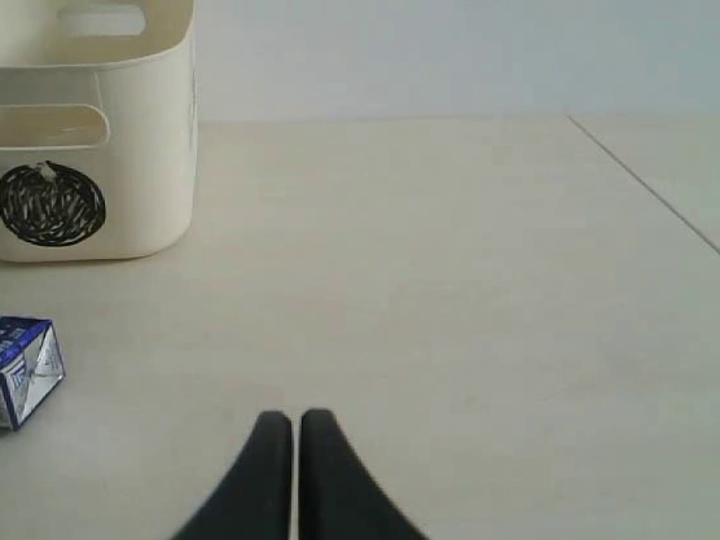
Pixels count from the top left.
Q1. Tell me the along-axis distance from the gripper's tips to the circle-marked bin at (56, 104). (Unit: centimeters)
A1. Approx. 29.3 cm

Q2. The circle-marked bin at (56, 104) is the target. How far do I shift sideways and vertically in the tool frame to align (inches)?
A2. Left: 5.6 in, up: 1.5 in

